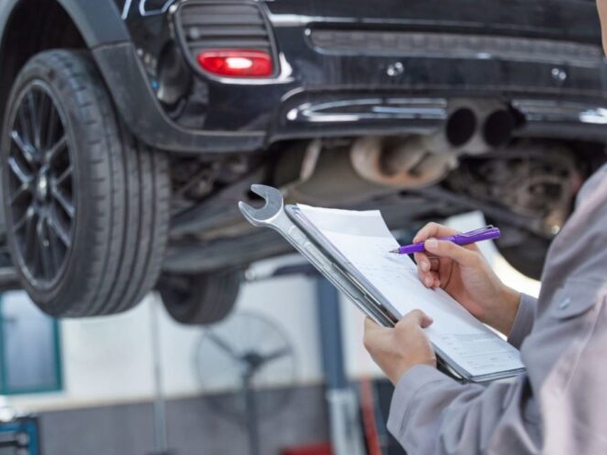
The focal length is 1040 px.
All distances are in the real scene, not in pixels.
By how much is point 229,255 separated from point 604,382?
2.58 m

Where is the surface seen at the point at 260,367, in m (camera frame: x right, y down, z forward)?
(-0.33, 1.07, 7.93)

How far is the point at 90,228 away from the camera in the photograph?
2.11m

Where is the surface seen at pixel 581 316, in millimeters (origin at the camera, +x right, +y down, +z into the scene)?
(203, 65, 759)

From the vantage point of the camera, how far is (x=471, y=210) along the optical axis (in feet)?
9.64

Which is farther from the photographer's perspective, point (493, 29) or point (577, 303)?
point (493, 29)

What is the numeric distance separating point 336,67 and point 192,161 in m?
0.46

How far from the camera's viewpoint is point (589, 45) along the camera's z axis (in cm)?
248

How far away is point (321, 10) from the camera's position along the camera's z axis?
6.96 feet

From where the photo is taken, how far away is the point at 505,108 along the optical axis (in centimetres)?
233

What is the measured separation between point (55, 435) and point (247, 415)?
1525mm

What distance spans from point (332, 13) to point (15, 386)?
6700 mm

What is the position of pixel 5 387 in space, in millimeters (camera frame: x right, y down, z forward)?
(-2337, 1256, 8108)

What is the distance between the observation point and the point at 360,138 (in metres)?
2.36

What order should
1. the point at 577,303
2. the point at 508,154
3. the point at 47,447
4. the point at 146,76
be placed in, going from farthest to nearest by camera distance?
the point at 47,447
the point at 508,154
the point at 146,76
the point at 577,303

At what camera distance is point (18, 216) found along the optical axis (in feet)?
7.92

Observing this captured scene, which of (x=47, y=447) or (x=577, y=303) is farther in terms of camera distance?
(x=47, y=447)

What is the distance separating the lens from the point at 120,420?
8.45m

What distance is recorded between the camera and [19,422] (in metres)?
2.67

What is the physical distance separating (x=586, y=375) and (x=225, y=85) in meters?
1.39

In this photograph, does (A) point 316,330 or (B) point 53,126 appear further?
(A) point 316,330

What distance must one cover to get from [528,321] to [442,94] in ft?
3.73

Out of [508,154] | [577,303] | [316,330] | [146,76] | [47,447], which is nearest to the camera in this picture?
[577,303]
